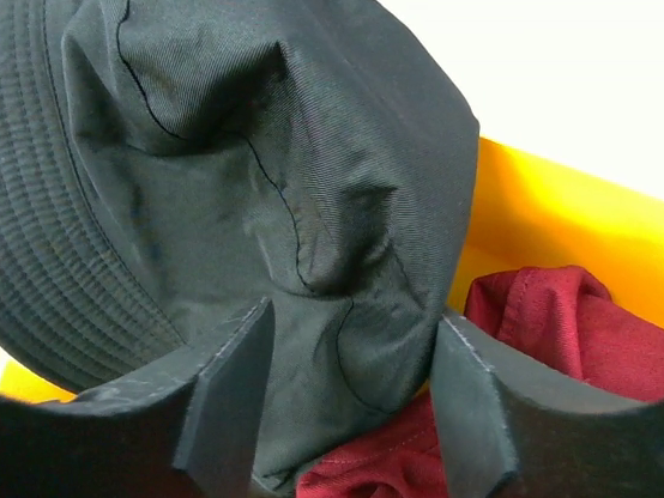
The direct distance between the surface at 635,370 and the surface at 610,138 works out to 116 mm.
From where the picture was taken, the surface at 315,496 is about 149 mm away.
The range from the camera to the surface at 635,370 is 150 mm.
